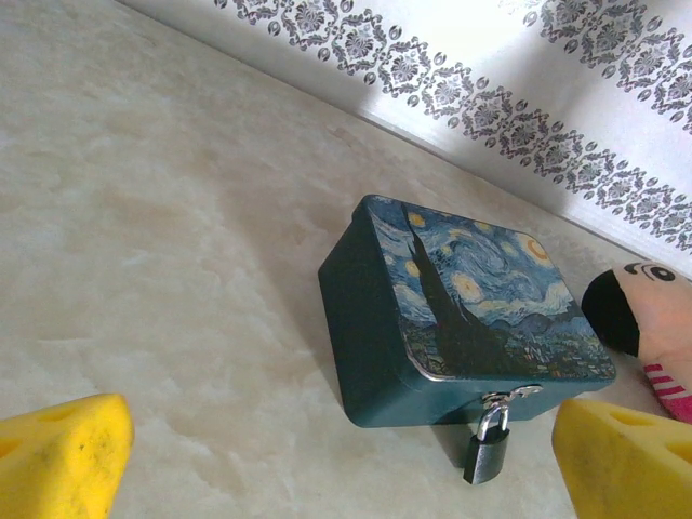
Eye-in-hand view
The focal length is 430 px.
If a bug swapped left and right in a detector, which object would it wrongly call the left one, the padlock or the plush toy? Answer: the plush toy
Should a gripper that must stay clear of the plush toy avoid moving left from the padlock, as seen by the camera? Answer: no
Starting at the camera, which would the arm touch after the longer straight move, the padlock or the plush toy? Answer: the plush toy
